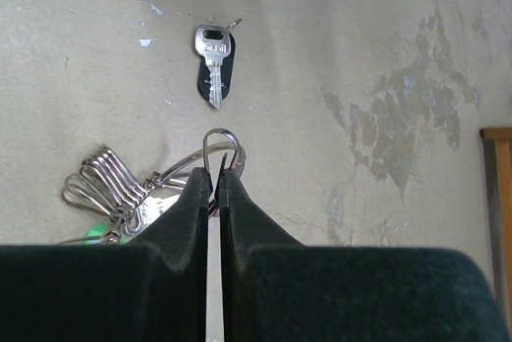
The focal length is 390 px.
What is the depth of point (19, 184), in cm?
19.9
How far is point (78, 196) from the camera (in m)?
0.212
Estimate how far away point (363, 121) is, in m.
0.312
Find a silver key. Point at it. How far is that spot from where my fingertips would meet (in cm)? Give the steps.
Where the fingertips would meet: at (214, 175), depth ≈ 15.0 cm
Silver key: at (212, 40), depth ≈ 25.0 cm
Ahead = object depth - fingertip depth = 25.0 - 15.0 = 10.0 cm
Right of the fingertips ≈ -0.2 cm
Down from the fingertips ≈ -7.7 cm
Total distance = √(ahead² + right² + down²) = √(10.0² + (-0.2)² + (-7.7)²) = 12.6 cm
